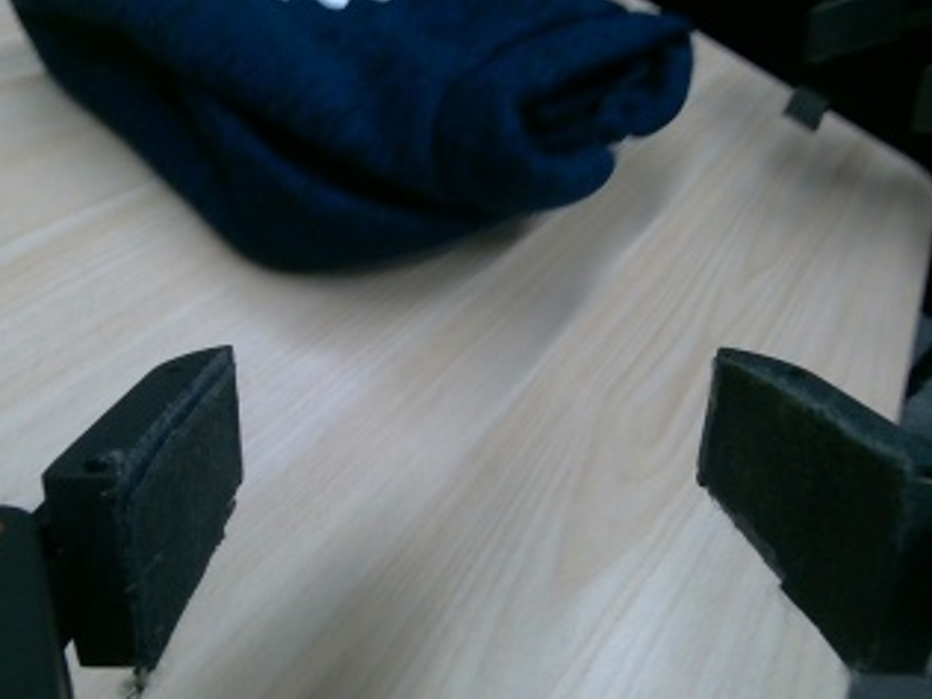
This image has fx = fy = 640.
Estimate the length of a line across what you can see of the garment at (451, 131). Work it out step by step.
Physical size ≈ 17.3 cm
Endpoints: (113, 131), (656, 131)
Size in the image = 656 - 113 = 543 px
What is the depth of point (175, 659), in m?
0.120
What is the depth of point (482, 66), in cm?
18.1
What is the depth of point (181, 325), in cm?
16.4
